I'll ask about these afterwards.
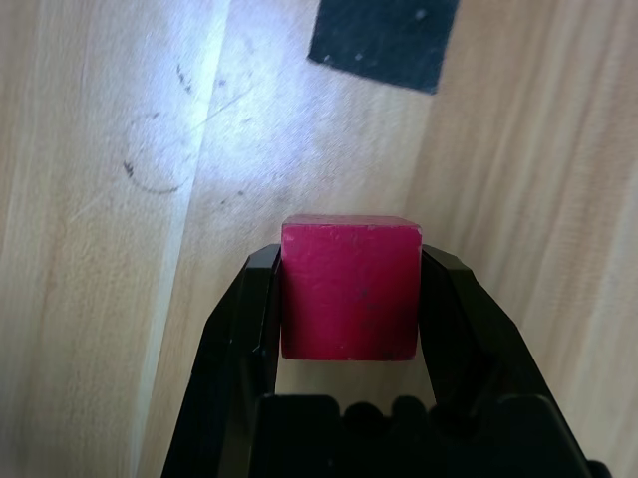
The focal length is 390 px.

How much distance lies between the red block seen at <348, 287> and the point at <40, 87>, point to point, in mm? 142
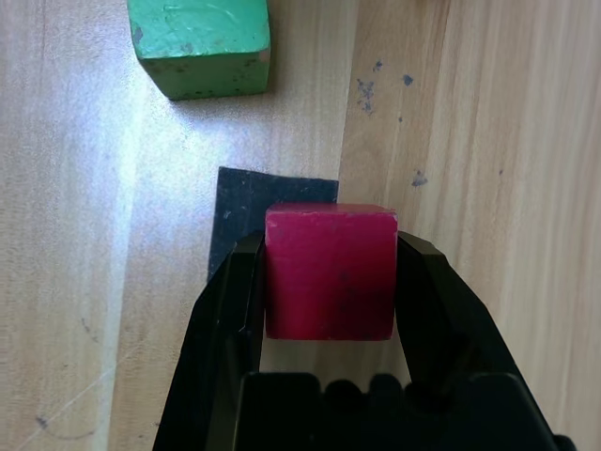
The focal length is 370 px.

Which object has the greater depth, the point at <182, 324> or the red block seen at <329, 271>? point at <182, 324>
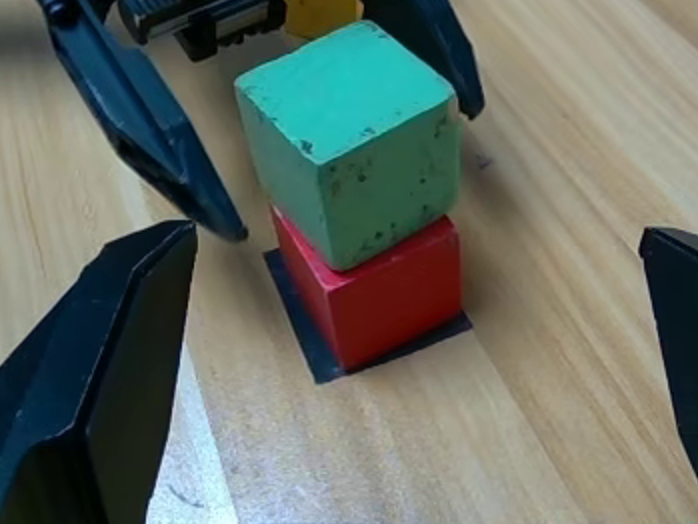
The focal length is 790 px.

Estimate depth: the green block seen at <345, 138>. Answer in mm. 178
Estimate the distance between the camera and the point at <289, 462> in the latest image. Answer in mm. 215
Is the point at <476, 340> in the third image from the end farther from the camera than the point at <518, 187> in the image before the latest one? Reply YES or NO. NO
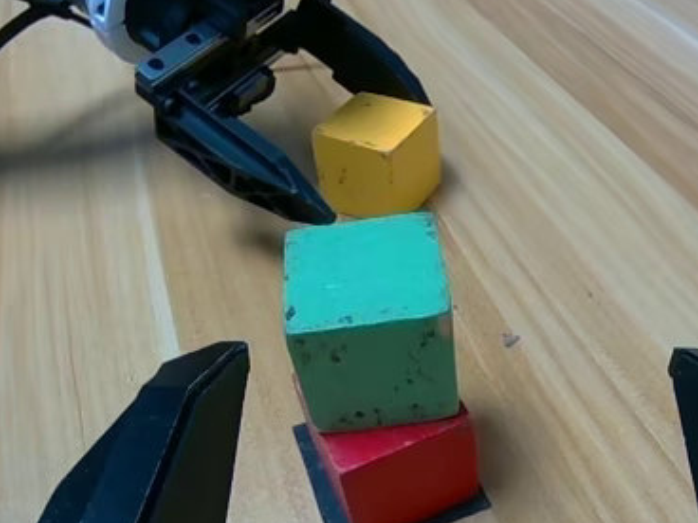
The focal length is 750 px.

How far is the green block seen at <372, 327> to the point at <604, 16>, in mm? 343
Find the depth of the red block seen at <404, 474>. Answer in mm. 200
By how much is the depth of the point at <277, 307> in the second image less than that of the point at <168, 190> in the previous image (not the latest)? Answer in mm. 91
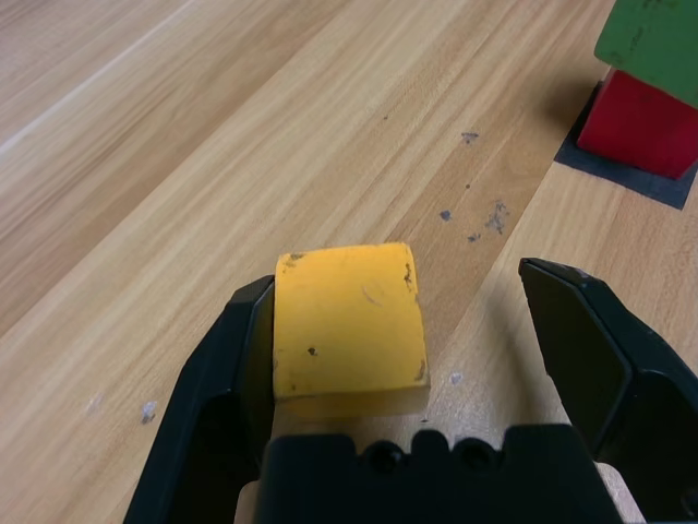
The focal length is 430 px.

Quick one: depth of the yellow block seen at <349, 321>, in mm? 108
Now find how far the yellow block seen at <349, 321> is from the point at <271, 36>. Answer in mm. 187
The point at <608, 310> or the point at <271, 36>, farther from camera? point at <271, 36>
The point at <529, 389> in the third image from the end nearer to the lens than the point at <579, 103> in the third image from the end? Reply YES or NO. YES
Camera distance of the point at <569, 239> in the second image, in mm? 165
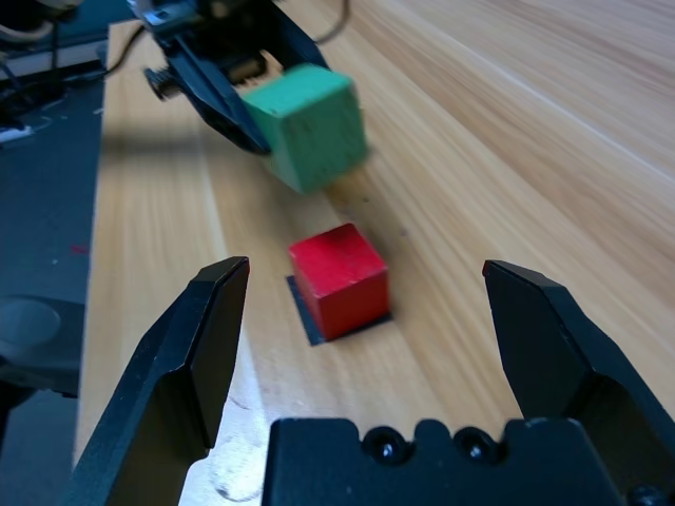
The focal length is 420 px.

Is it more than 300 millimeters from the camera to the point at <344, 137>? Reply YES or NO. NO
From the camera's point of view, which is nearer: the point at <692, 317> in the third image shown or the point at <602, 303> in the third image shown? point at <692, 317> in the third image shown
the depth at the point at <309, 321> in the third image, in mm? 243
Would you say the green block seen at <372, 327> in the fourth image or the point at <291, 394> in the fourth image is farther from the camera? point at <291, 394> in the fourth image
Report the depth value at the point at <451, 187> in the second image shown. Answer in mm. 159
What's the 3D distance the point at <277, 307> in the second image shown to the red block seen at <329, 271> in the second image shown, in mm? 20
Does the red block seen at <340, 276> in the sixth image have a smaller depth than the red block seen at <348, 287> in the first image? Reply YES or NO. NO
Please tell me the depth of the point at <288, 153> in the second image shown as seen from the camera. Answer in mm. 152
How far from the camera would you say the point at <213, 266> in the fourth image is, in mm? 326
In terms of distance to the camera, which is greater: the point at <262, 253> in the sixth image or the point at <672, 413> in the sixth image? point at <262, 253> in the sixth image
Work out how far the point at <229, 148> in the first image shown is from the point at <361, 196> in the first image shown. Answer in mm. 54
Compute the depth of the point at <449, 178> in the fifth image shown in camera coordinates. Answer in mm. 176
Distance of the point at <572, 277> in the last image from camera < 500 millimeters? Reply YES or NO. YES
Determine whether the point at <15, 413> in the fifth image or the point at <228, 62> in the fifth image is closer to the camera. point at <15, 413> in the fifth image
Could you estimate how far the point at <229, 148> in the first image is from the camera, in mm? 151
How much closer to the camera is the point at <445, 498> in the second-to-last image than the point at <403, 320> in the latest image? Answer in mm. 178
